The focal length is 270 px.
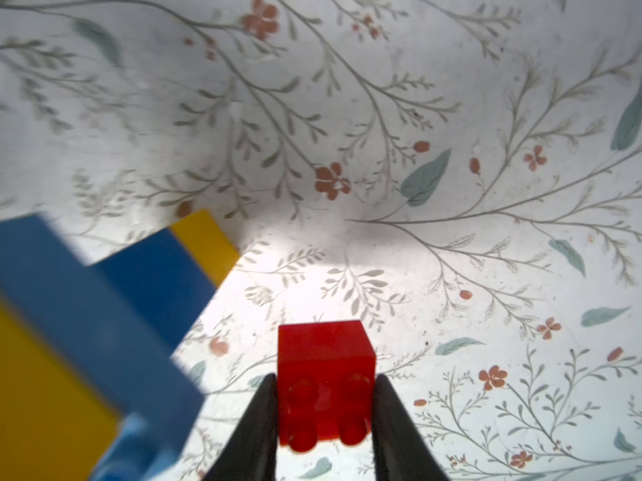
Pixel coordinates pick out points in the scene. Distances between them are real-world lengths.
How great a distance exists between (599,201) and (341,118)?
153 mm

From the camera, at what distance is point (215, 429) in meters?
0.187

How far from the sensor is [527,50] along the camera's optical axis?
128mm

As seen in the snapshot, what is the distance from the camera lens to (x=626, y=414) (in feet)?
0.628

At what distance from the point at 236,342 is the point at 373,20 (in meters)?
0.178

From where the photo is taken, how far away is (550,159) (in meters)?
0.142

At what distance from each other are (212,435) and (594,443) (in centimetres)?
28.0

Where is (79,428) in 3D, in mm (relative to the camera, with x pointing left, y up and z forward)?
(57, -41, 66)

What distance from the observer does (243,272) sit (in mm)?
156

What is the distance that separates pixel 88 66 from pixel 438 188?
0.180m

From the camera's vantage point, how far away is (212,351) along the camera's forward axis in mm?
170

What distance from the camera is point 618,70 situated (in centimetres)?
13.0

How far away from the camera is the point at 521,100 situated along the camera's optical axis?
13.4 cm

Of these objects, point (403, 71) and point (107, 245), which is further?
point (107, 245)

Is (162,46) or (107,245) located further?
(107,245)

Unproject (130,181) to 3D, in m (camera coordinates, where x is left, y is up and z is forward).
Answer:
(0.098, 0.028, 0.142)
